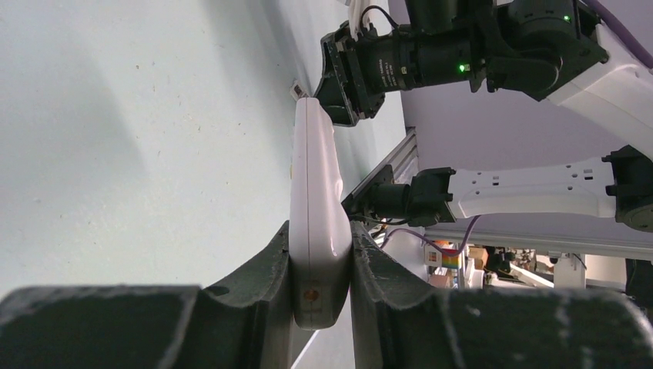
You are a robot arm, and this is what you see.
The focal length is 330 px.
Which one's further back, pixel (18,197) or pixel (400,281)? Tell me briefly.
It would be pixel (18,197).

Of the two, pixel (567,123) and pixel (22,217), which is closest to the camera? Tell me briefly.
Looks like pixel (22,217).

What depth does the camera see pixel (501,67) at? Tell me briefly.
Its depth is about 27.8 cm.

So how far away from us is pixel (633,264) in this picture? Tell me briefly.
Depth: 80.9 cm.

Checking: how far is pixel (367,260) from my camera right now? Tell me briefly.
Depth: 9.7 cm.

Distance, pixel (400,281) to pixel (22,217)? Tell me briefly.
That's roughly 22.3 cm.

